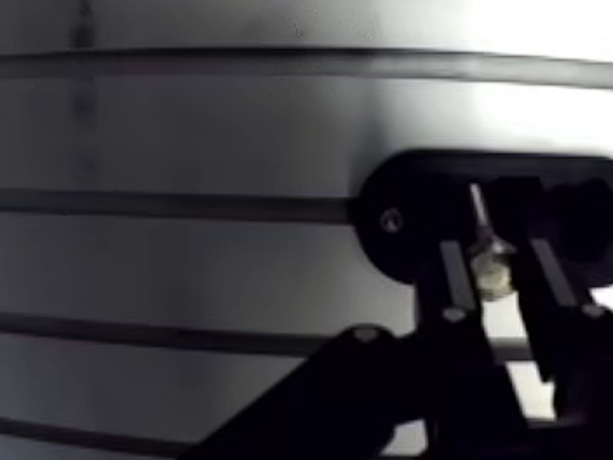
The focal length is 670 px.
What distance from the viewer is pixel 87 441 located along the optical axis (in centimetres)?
26.4

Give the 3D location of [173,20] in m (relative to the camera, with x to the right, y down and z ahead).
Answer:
(-0.046, -0.070, 0.215)

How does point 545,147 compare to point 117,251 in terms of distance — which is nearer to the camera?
point 545,147

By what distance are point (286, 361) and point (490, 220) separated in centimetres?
9.4

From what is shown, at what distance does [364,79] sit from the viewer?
8.42 inches

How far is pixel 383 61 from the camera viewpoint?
21.7 cm

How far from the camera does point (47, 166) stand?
232 millimetres

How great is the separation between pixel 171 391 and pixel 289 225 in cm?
8.1

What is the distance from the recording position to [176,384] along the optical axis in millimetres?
248

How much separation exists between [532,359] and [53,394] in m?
0.190

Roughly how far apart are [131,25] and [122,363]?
12.5 cm

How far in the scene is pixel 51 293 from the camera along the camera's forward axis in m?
0.244

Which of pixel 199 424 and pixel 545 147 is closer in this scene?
pixel 545 147

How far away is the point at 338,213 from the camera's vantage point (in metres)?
0.231

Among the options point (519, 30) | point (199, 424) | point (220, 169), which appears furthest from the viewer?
point (199, 424)

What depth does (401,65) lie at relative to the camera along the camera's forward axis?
0.217 m

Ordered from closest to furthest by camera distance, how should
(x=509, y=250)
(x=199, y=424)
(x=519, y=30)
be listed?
1. (x=509, y=250)
2. (x=519, y=30)
3. (x=199, y=424)

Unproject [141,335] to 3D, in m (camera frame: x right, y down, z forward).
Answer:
(-0.064, 0.040, 0.250)

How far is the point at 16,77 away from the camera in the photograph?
226 millimetres

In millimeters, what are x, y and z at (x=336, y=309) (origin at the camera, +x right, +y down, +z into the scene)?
(11, 28, 234)

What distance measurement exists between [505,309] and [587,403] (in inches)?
4.77

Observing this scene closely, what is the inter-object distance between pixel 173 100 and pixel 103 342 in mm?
97
